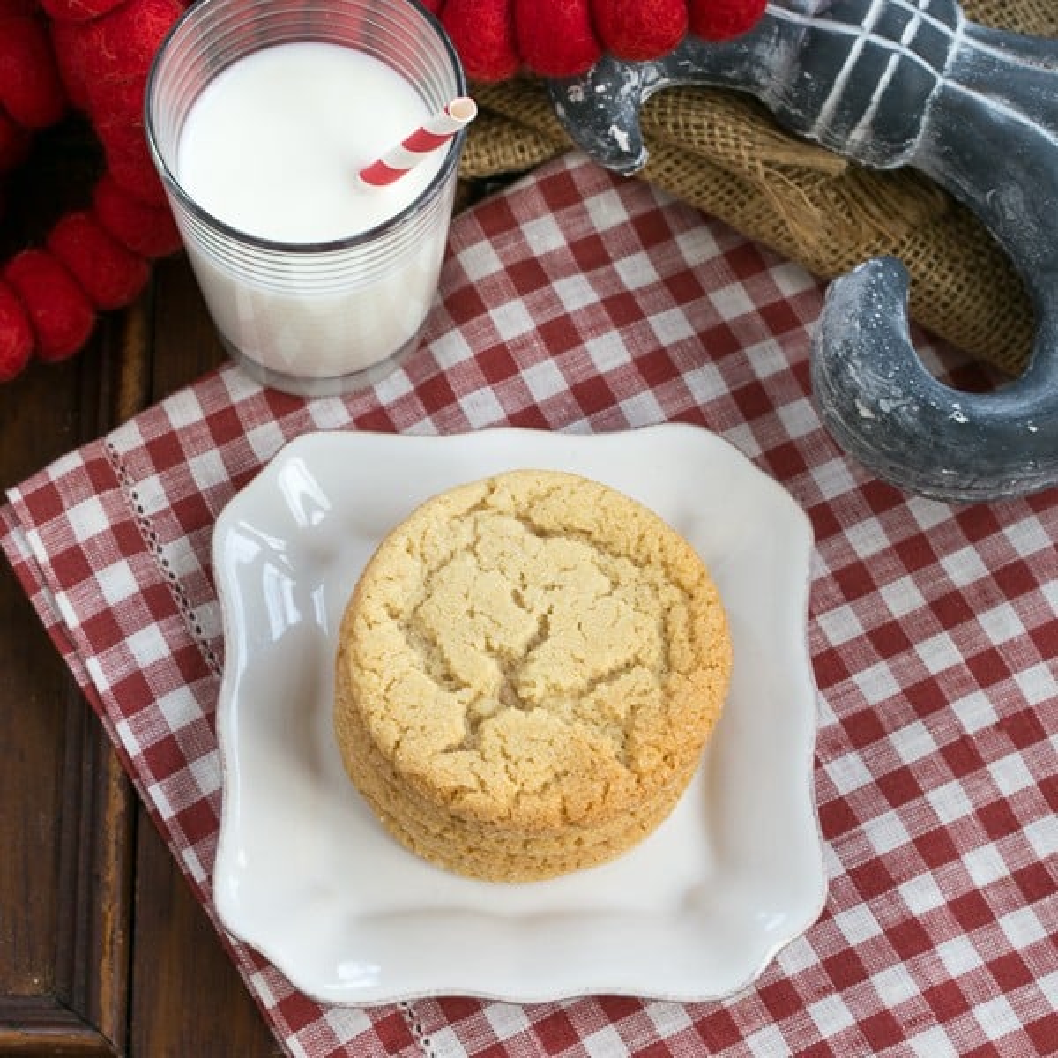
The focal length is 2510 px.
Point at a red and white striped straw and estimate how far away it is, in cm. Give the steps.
Location: (420, 143)
Edges: (364, 182), (475, 103)
Size in pixels = √((475 - 364)² + (182 - 103)²) = 136 px
True size ≈ 3.0 cm
Distance = focal length × true size / size in pixels = 2510 × 3.0 / 136 = 55.4 cm
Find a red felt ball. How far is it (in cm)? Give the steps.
Location: (97, 260)
Edges: (59, 221), (134, 297)
Size in pixels = √((134 - 59)² + (297 - 221)²) = 107 px
True size ≈ 2.7 cm
Distance = focal length × true size / size in pixels = 2510 × 2.7 / 107 = 63.3 cm
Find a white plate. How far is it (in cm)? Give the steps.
Location: (499, 928)
Edges: (224, 679), (812, 812)
Size in pixels = √((812 - 224)² + (812 - 679)²) = 603 px
True size ≈ 14.5 cm
Distance = focal length × true size / size in pixels = 2510 × 14.5 / 603 = 60.4 cm
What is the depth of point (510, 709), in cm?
57.0
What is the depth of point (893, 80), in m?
0.597
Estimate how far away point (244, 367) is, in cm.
63.7
